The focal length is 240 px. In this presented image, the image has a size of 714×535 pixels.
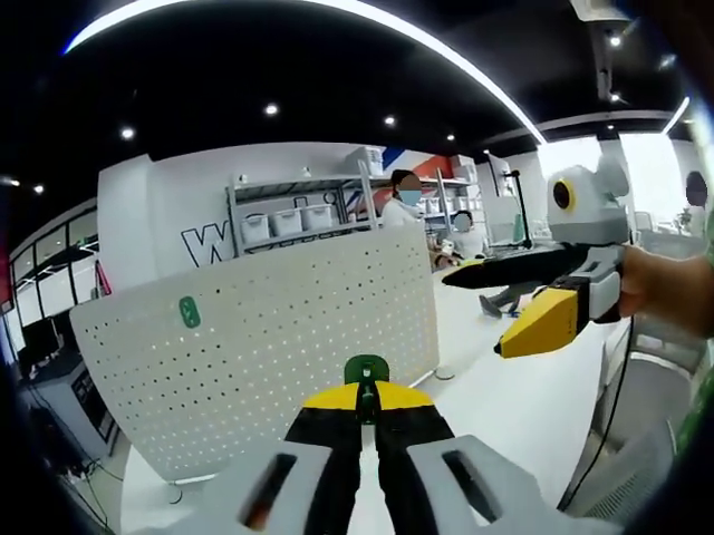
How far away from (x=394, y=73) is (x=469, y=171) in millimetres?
2870

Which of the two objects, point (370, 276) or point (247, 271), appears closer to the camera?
point (247, 271)

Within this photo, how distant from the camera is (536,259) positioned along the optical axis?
0.172m

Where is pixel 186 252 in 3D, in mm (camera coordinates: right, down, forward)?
(-1915, -224, 2043)

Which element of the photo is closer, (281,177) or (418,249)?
(418,249)

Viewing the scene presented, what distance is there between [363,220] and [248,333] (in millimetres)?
2704

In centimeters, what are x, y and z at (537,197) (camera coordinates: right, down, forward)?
(399.4, -172.4, 411.7)

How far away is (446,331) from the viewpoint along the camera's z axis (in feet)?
2.482

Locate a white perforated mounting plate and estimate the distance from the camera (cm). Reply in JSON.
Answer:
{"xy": [256, 344], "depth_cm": 31.8}

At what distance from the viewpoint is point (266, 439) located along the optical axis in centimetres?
31.7

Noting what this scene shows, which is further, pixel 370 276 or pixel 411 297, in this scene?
pixel 411 297

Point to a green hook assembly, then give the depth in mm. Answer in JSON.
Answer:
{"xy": [365, 370], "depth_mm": 120}

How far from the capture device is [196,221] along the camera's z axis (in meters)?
2.094

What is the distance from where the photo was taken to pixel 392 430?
0.063m

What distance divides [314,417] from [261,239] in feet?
7.291

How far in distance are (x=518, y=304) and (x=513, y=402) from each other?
1.669 ft

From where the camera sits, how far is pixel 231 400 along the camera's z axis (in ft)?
0.954

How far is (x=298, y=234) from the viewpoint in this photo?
2.227m

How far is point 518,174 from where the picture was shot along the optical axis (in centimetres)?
156.7

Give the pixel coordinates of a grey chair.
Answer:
[642,446]
